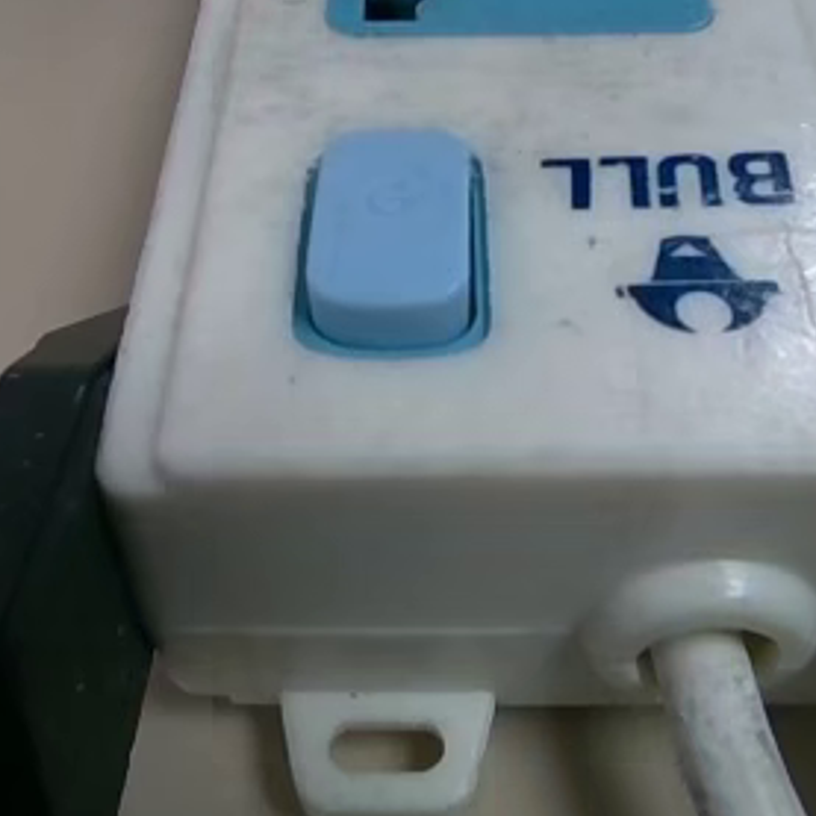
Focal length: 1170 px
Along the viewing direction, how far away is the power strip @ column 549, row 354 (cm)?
7.4cm or so.

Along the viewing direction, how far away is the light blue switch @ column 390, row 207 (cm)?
7.9cm or so.

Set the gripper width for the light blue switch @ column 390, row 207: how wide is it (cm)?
1.1cm or so.

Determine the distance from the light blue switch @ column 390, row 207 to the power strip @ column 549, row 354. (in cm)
Close to 1.5cm.

